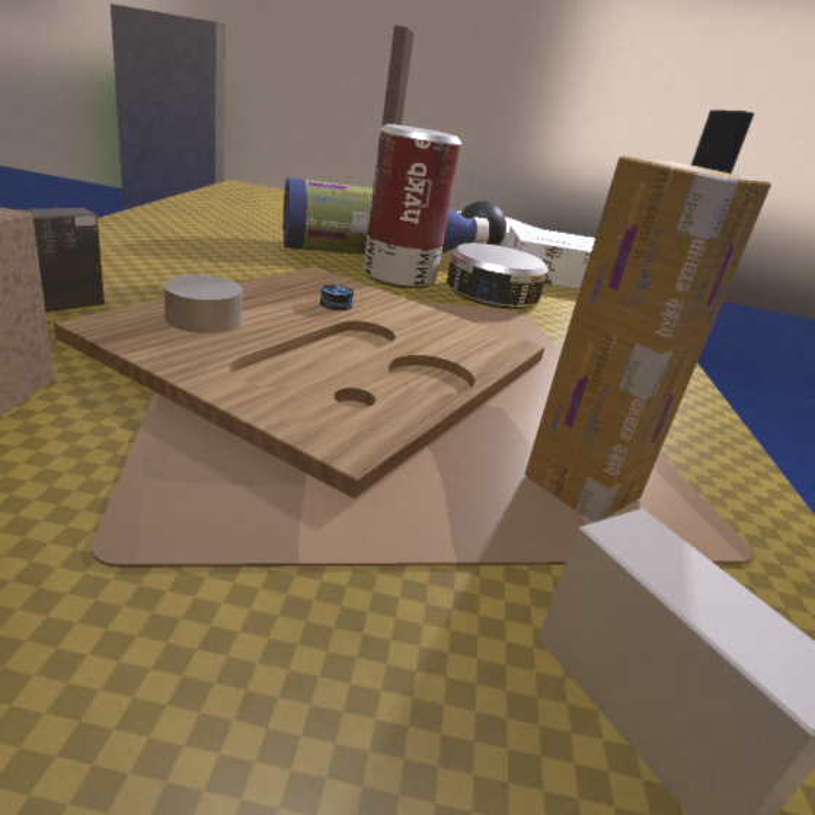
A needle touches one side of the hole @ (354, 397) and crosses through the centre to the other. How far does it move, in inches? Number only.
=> 0.8
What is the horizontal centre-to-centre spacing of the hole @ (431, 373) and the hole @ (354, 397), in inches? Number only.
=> 2.3
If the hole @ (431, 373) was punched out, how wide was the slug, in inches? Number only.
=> 2.0
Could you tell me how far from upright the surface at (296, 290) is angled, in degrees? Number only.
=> 90
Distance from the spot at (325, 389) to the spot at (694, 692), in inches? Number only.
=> 8.2
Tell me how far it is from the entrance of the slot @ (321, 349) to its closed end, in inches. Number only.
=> 0.3
